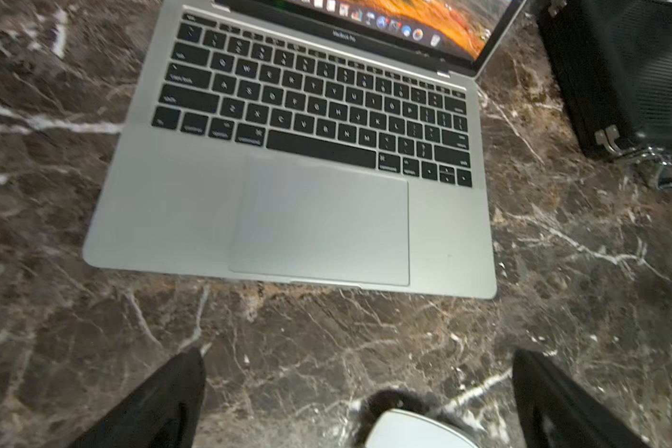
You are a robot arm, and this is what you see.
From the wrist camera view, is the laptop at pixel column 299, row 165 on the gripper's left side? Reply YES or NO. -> YES
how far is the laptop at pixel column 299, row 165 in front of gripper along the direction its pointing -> 0.173 m
